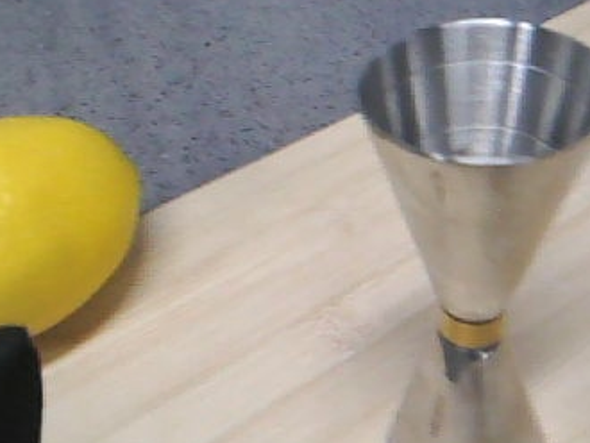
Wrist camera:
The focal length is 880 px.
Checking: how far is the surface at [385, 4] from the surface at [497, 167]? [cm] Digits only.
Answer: 33.0
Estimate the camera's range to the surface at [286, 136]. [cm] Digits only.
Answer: 37.8
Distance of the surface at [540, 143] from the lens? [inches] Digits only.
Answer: 6.7
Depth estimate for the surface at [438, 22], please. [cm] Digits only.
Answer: 43.4
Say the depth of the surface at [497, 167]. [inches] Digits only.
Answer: 5.6
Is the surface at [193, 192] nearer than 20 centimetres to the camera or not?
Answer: No.
